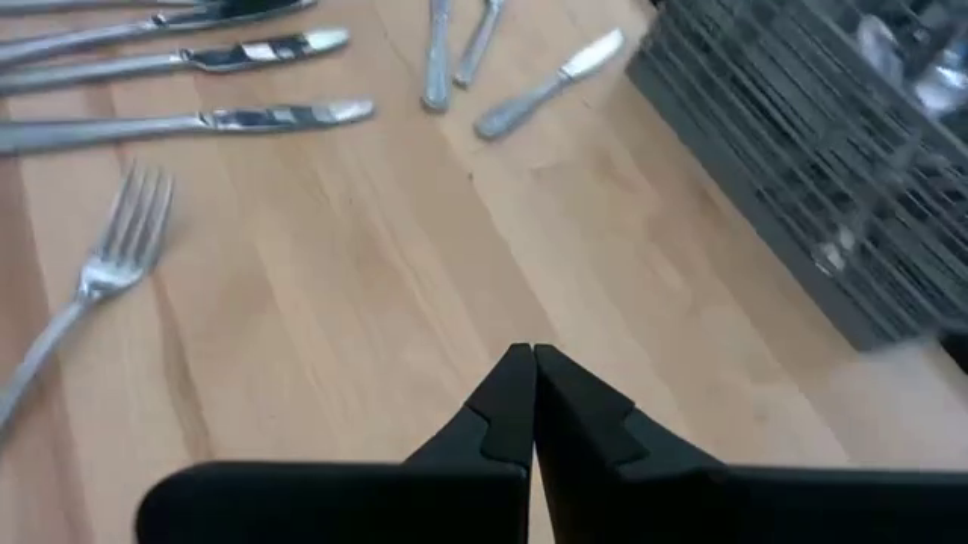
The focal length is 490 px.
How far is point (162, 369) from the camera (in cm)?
23.2
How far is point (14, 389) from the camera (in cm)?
21.0
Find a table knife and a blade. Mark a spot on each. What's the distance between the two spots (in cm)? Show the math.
Table knife: at (24, 135), depth ≈ 26.8 cm
Blade: at (288, 47), depth ≈ 34.6 cm
Difference across the image ≈ 14.2 cm
Depth difference = 34.6 - 26.8 = 7.8 cm
Straight-line distance = √(difference across the image² + depth difference²) = √(14.2² + 7.8²) = 16.2 cm
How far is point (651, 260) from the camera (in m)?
0.34
